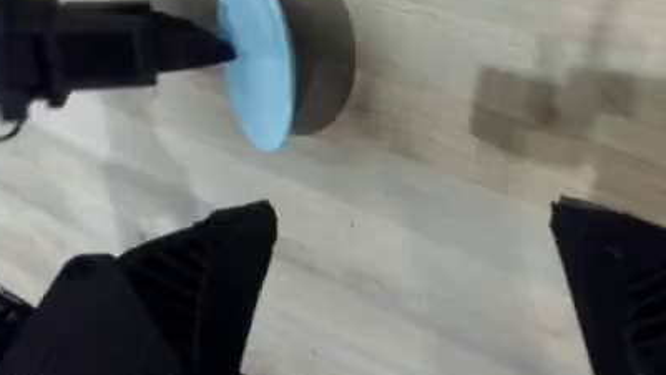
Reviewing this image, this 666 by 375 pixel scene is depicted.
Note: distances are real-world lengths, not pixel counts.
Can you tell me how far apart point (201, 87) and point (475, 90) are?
206 millimetres

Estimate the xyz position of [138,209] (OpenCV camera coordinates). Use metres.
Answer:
(-0.160, 0.018, 0.533)

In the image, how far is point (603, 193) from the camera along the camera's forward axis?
302 mm

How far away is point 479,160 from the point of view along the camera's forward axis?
33.6 centimetres

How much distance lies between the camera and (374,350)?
43.6 centimetres

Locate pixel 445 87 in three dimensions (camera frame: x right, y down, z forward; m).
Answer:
(0.063, -0.056, 0.333)

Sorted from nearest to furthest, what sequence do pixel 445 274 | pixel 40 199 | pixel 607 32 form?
pixel 607 32
pixel 445 274
pixel 40 199

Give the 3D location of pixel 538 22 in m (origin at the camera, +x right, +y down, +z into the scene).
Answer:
(0.103, -0.083, 0.292)

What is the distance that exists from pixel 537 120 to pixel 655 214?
0.076 m

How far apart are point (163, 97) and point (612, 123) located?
1.048 ft

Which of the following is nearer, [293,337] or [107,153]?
[293,337]

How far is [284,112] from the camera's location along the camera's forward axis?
34.4cm

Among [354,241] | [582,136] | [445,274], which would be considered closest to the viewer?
[582,136]

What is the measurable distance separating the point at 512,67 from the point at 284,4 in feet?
0.489

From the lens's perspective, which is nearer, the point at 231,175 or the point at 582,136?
the point at 582,136

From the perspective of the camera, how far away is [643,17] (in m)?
0.264

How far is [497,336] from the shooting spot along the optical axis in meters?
0.371

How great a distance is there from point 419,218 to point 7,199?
46.7 cm

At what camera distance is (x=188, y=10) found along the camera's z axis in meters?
0.423

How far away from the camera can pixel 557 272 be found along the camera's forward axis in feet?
1.091

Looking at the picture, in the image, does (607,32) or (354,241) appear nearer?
(607,32)

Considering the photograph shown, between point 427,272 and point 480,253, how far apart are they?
4.2 centimetres

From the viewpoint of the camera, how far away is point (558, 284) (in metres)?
0.334
